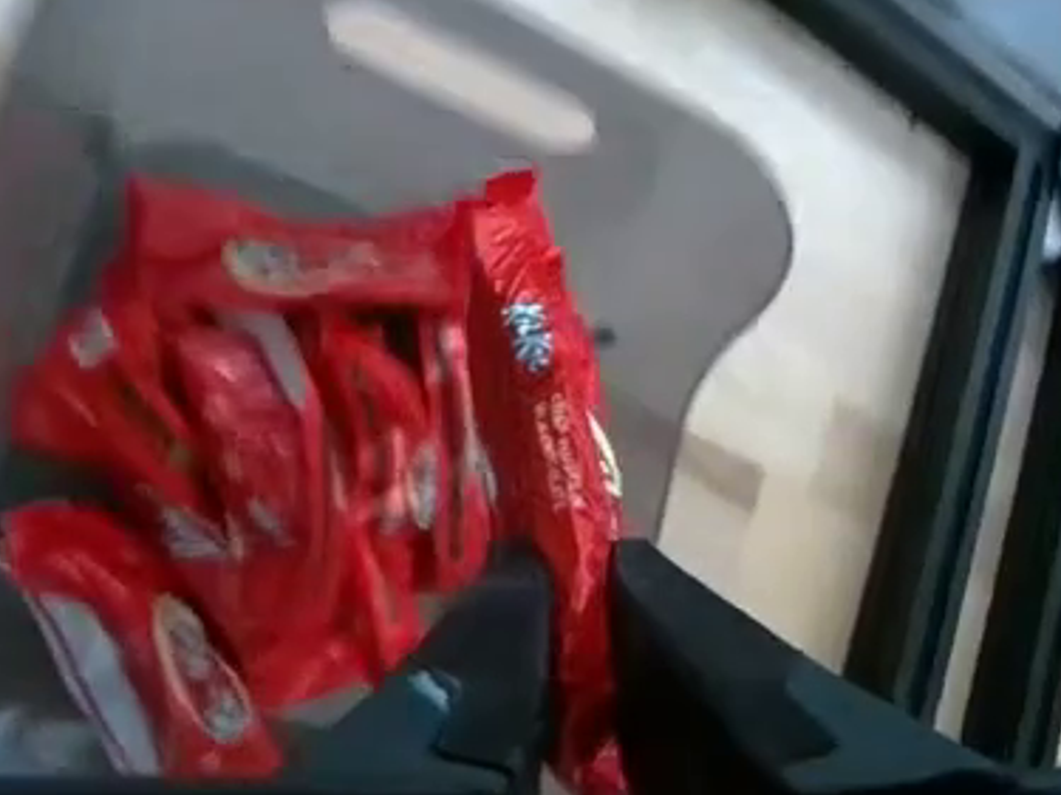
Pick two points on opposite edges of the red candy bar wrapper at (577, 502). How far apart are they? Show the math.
Actual size ≈ 1.5 cm
Edges: (501, 517), (620, 494)
Apparent size = √((620 − 501)² + (517 − 494)²) = 121 px
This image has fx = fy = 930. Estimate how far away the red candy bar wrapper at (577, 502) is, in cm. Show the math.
Depth = focal length × actual size / apparent size = 930 × 1.5 / 121 = 11.5 cm
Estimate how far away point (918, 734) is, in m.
0.07
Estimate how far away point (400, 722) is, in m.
0.07
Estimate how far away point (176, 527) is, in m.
0.18
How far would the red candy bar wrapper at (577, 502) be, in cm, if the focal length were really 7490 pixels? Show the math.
Depth = focal length × actual size / apparent size = 7490 × 1.5 / 121 = 92.9 cm
